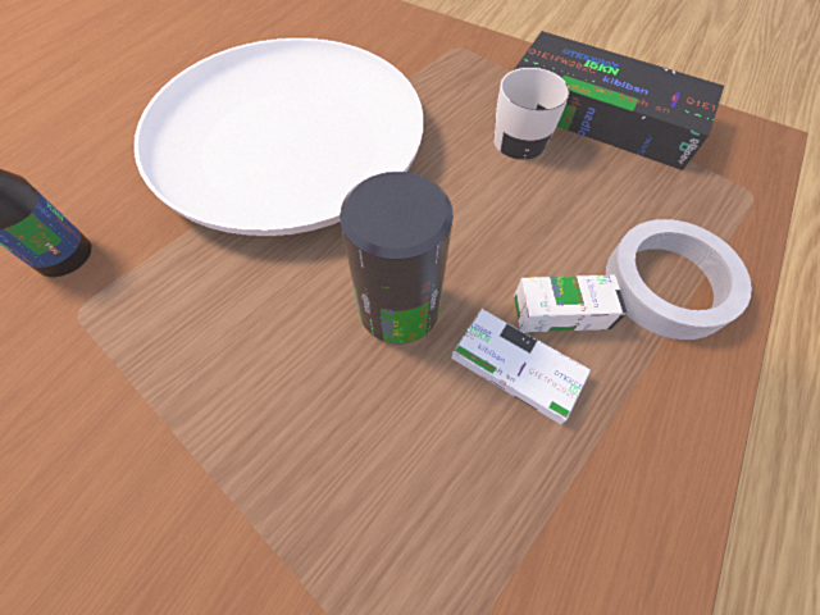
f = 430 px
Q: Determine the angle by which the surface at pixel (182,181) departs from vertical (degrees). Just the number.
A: 68
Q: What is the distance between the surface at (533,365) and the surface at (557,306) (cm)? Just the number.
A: 4.8
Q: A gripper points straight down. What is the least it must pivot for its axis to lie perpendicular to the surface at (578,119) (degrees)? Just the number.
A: 90
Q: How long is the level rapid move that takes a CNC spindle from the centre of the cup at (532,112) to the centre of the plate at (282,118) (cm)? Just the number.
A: 24.0
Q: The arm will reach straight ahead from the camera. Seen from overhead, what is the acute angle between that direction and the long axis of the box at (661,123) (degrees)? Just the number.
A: 62
